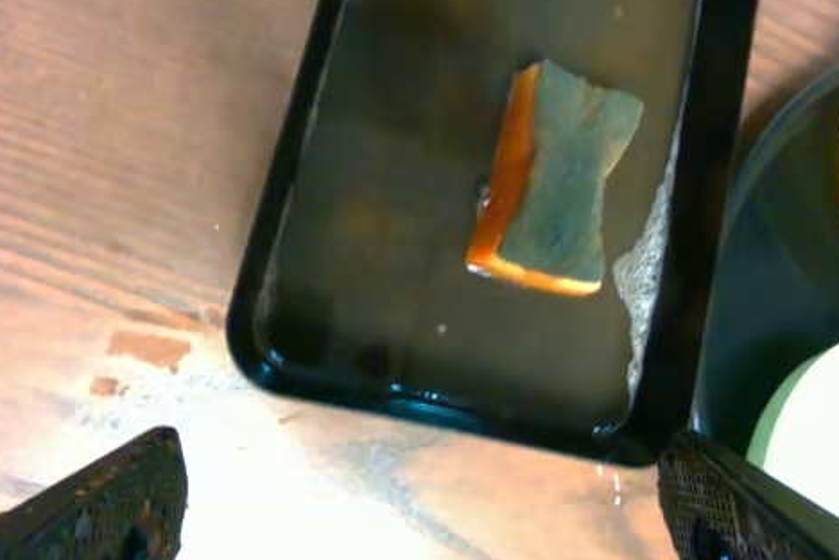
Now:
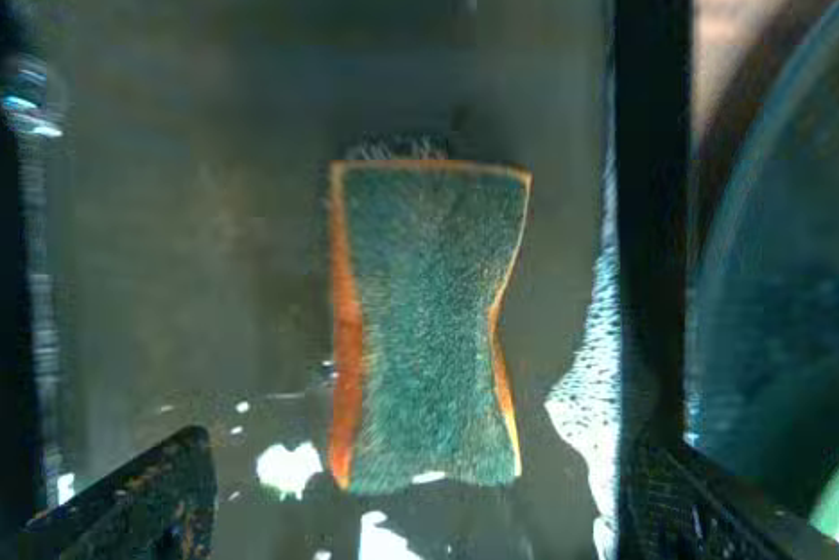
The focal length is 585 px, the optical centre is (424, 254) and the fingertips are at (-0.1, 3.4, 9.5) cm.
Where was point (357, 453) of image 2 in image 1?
[511, 230]
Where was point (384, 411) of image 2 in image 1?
[535, 210]
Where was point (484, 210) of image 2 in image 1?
[616, 113]
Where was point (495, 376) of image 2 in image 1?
[599, 222]
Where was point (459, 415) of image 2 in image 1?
[574, 234]
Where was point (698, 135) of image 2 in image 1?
[740, 125]
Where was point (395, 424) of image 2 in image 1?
[538, 221]
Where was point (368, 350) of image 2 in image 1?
[534, 167]
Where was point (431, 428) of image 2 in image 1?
[557, 233]
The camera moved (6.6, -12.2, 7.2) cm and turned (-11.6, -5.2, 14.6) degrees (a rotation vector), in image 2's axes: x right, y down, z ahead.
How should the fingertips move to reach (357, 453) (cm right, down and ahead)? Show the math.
Match in image 1: (511, 230)
Lens distortion: small
Corrected for the turn = (511, 230) rotated by (11.6, 5.2, -14.6) degrees = (545, 79)
Parallax in y = 79 - 453 = -374 px
Pixels from centre = 79 - 254 = -175 px
Depth = (focal length · move down - pixels from centre · move ahead) / parallax = (585 · (-12.2) - (-175) · 7.2) / (-374) = (-7137 - (-1260)) / (-374) = -5877 / (-374) = 15.7 cm
Right of the camera = (x - centre x) · depth / focal length = (357 - 424) · 15.7 / 585 = -1.8 cm
Down from the camera = (y - centre y) · depth / focal length = (453 - 254) · 15.7 / 585 = 5.3 cm
Offset = (right, down, depth) - fingertips = (-1.8, 5.3, 15.7) - (-0.1, 3.4, 9.5) = (-1.7, 1.9, 6.2) cm
If I closed now, would that point be between the fingertips? no
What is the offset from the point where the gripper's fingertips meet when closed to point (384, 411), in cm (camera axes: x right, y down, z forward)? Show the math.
Match in image 1: (535, 210)
Lens distortion: small
Corrected for the turn = (535, 210) rotated by (11.6, 5.2, -14.6) degrees = (565, 50)
Parallax in y = 50 - 411 = -361 px
Pixels from centre = 50 - 254 = -204 px
Depth = (focal length · move down - pixels from centre · move ahead) / parallax = (585 · (-12.2) - (-204) · 7.2) / (-361) = (-7137 - (-1468.8)) / (-361) = -5668.2 / (-361) = 15.7 cm
Right of the camera = (x - centre x) · depth / focal length = (384 - 424) · 15.7 / 585 = -1.1 cm
Down from the camera = (y - centre y) · depth / focal length = (411 - 254) · 15.7 / 585 = 4.2 cm
Offset = (right, down, depth) - fingertips = (-1.1, 4.2, 15.7) - (-0.1, 3.4, 9.5) = (-1.0, 0.8, 6.2) cm
If I closed now, would that point be between the fingertips? no
